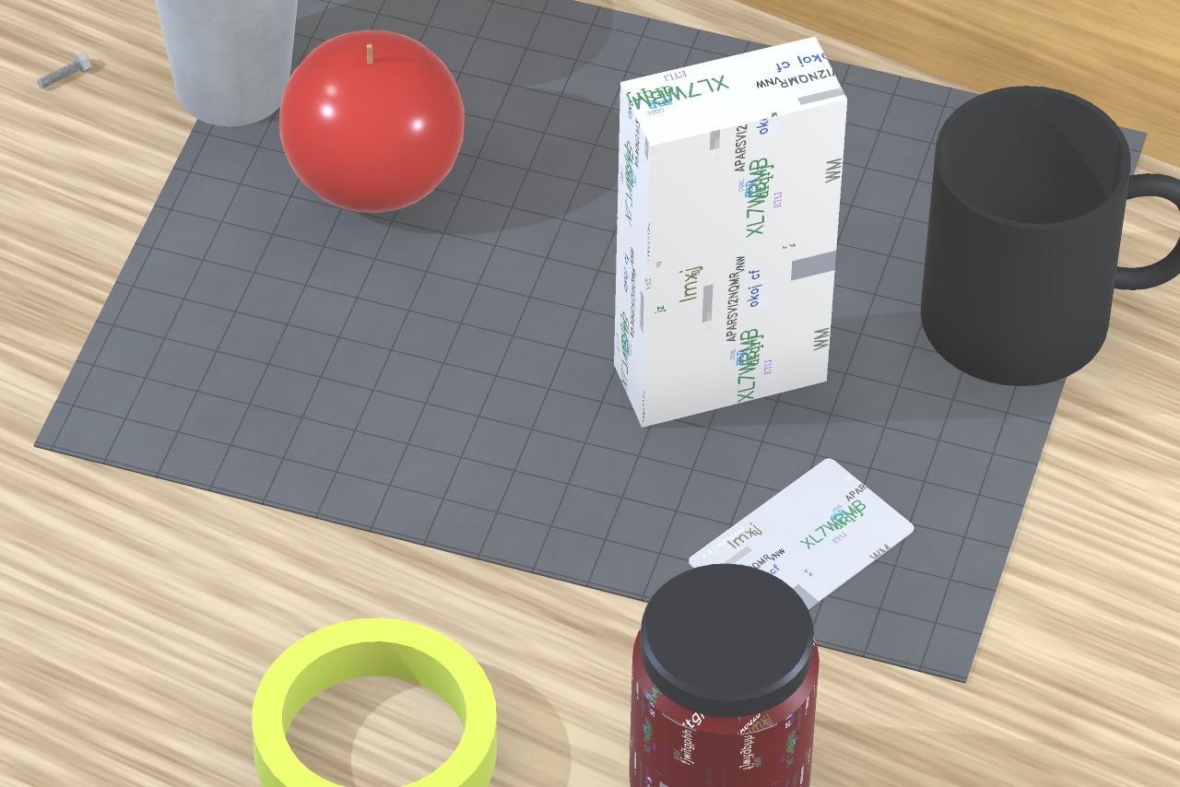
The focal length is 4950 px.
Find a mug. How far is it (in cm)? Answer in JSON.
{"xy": [1030, 274], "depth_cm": 212.5}
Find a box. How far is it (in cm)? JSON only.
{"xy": [727, 229], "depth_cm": 208.2}
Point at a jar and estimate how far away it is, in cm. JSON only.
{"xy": [724, 683], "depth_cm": 194.5}
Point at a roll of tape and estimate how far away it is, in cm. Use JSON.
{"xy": [375, 657], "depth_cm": 206.7}
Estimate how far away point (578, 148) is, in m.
2.272
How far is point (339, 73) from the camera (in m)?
2.197
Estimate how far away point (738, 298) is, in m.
2.118
